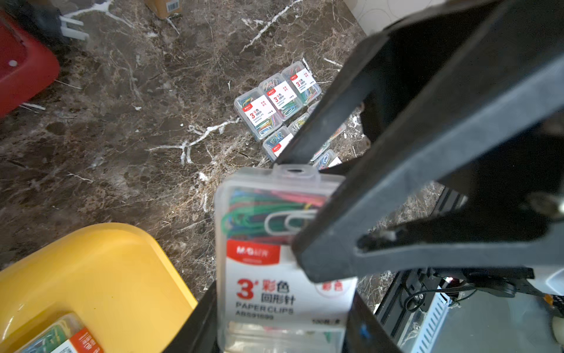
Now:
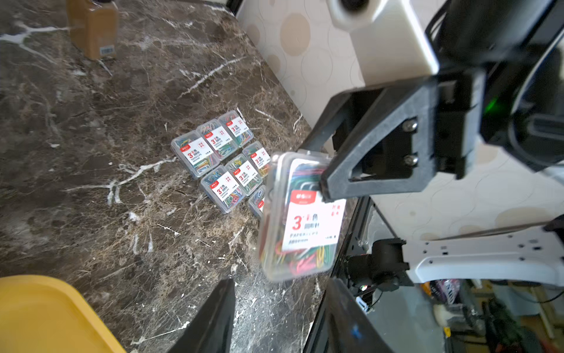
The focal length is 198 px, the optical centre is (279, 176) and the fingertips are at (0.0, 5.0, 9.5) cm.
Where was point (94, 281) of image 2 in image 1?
[174, 231]
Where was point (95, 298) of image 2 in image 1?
[175, 246]
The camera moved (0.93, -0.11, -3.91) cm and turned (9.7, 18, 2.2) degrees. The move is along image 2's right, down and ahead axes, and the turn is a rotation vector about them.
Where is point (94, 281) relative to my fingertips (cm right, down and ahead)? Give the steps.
Match in image 1: (174, 231)
Lens distortion: small
Without the rotation = (174, 231) rotated by (-9.7, -18, -2.2) degrees = (64, 299)
Shift in x = 64 - 94 = -30 px
Pixels from centre = 64 - 279 = -215 px
Depth = (focal length × move right - pixels from centre × move ahead) / shift = (198 × 0.93 - (-215) × (-3.91)) / (-30) = (184.14 - 840.65) / (-30) = -656.51 / (-30) = 21.9 cm
Right of the camera ≈ -20.6 cm
Down from the camera ≈ 10.9 cm
From the fingertips = (right, down, depth) - fingertips = (-20.6, 10.9, 21.9) - (0.0, 5.0, 9.5) = (-20.6, 5.9, 12.4) cm
Between the fingers? no
